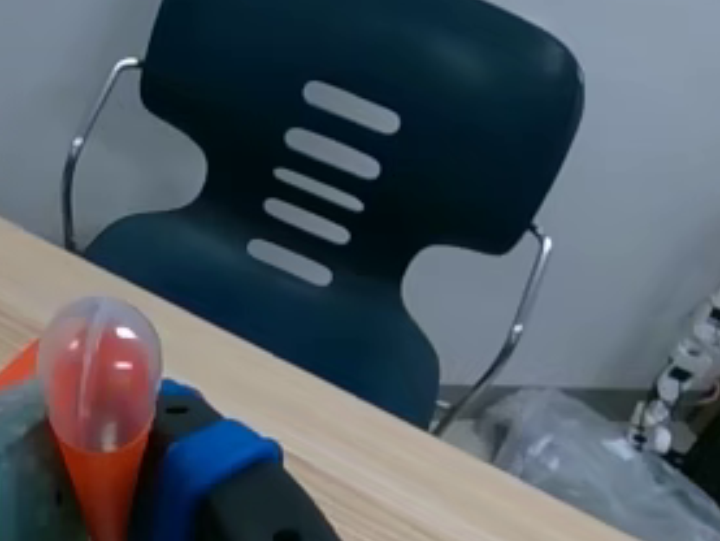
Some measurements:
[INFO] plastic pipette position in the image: <100, 414>
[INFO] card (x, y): Not visible
